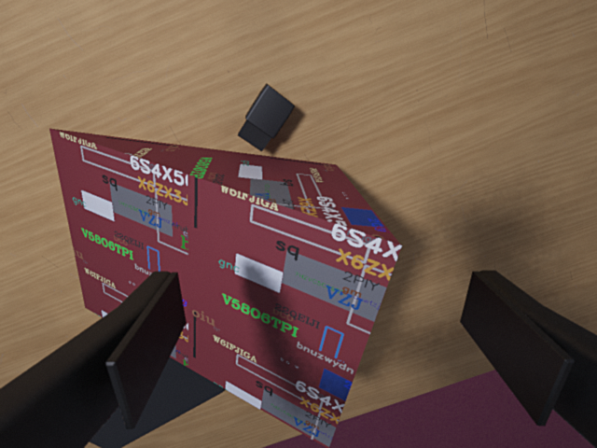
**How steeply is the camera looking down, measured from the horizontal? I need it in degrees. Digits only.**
62

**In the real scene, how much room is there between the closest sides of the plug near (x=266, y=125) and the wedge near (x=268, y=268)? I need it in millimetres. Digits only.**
6

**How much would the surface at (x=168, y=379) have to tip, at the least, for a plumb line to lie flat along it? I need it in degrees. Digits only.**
90

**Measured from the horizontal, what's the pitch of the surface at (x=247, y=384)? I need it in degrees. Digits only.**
31

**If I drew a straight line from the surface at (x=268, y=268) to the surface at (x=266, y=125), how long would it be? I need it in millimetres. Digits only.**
88

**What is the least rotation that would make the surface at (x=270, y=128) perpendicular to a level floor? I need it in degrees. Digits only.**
89

